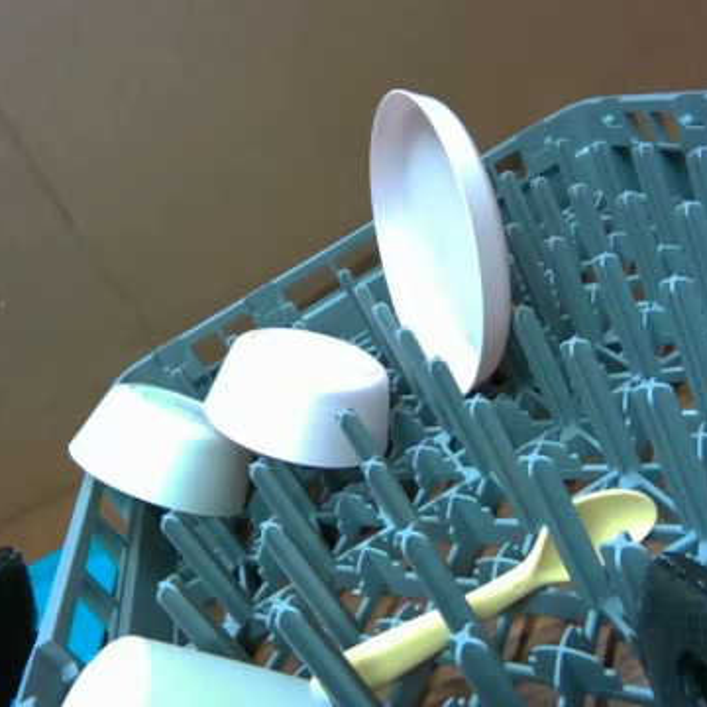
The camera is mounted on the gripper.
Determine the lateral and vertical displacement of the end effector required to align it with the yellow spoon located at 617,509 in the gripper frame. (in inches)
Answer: The in-plane displacement from the gripper axis to the yellow spoon located at 617,509 amounts to 4.5 in right and 3.7 in down.
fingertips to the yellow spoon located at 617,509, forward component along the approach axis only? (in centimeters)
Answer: The axial distance from the jaws to the yellow spoon located at 617,509 is 13.6 cm.
